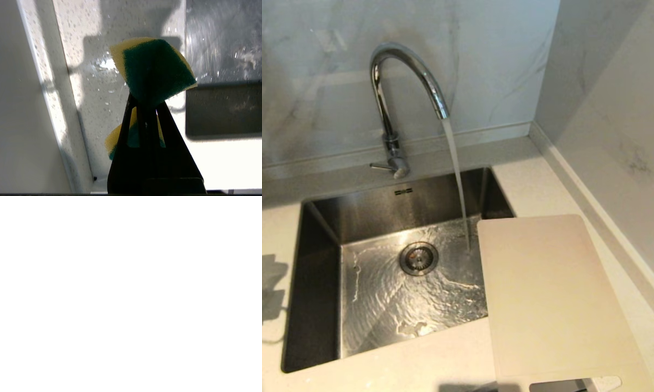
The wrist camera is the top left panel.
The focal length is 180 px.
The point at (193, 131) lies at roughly 28 centimetres from the camera.
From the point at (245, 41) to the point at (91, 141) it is 42 centimetres.
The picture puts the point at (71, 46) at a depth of 23 centimetres.
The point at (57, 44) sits 22 centimetres from the camera.
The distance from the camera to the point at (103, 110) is 26 centimetres.
